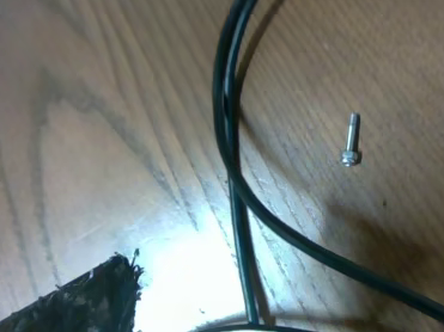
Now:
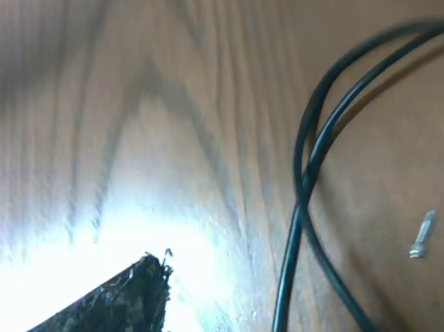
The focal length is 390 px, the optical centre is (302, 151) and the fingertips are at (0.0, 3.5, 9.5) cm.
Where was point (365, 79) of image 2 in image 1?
[253, 4]
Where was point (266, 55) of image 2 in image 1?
[149, 19]
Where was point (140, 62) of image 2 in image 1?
[35, 73]
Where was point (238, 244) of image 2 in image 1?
[179, 213]
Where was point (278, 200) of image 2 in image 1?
[203, 157]
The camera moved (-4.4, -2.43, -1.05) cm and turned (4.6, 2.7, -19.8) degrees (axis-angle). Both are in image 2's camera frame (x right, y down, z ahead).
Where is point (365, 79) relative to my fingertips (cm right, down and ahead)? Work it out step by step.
Same point in image 1: (253, 4)
Lens distortion: small
With the camera's turn undone = (253, 4) rotated by (-4.6, -2.7, 19.8) degrees = (283, 27)
Parallax in x = 283 - 365 = -82 px
Pixels from centre = 283 - 302 = -19 px
Depth = (focal length * move right - pixels from centre * move ahead) / parallax = (390 * (-4.4) - (-19) * (-1.05)) / (-82) = (-1716 - 19.95) / (-82) = -1735.95 / (-82) = 21.2 cm
Right of the camera = (x - centre x) * depth / focal length = (365 - 302) * 21.2 / 390 = 3.4 cm
Down from the camera = (y - centre y) * depth / focal length = (79 - 151) * 21.2 / 390 = -3.9 cm
Offset = (right, down, depth) - fingertips = (3.4, -3.9, 21.2) - (0.0, 3.5, 9.5) = (3.4, -7.4, 11.7) cm
Between the fingers? no
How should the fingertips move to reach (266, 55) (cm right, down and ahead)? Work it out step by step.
Same point in image 1: (149, 19)
Lens distortion: small
With the camera's turn undone = (149, 19) rotated by (-4.6, -2.7, 19.8) degrees = (181, 4)
Parallax in x = 181 - 266 = -85 px
Pixels from centre = 181 - 302 = -121 px
Depth = (focal length * move right - pixels from centre * move ahead) / parallax = (390 * (-4.4) - (-121) * (-1.05)) / (-85) = (-1716 - 127.05) / (-85) = -1843.05 / (-85) = 21.7 cm
Right of the camera = (x - centre x) * depth / focal length = (266 - 302) * 21.7 / 390 = -2.0 cm
Down from the camera = (y - centre y) * depth / focal length = (55 - 151) * 21.7 / 390 = -5.3 cm
Offset = (right, down, depth) - fingertips = (-2.0, -5.3, 21.7) - (0.0, 3.5, 9.5) = (-2.0, -8.8, 12.2) cm
Between the fingers? no
